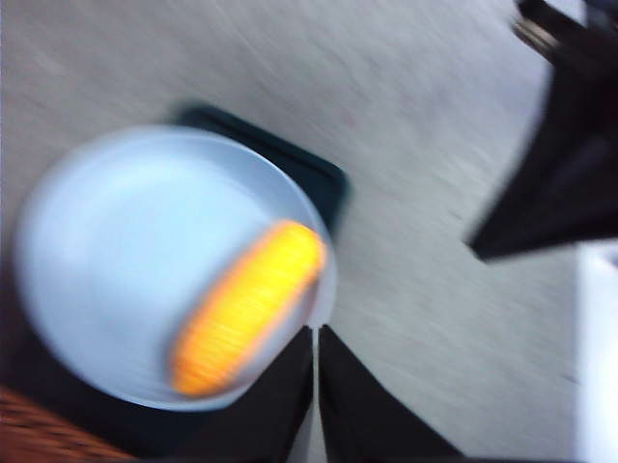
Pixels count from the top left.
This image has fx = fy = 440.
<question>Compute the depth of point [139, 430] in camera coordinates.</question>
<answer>The distance from the camera to point [139, 430] is 10.8 inches.</answer>
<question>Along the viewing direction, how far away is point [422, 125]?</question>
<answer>Point [422, 125] lies at roughly 18.3 inches from the camera.</answer>
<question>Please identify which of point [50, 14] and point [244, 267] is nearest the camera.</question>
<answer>Measured from the camera, the closer of point [50, 14] and point [244, 267] is point [244, 267].</answer>
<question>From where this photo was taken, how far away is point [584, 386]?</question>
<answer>Seen from the camera, point [584, 386] lies at a depth of 14.5 inches.</answer>
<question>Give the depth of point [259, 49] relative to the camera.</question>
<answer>From the viewpoint of this photo, point [259, 49] is 18.0 inches away.</answer>
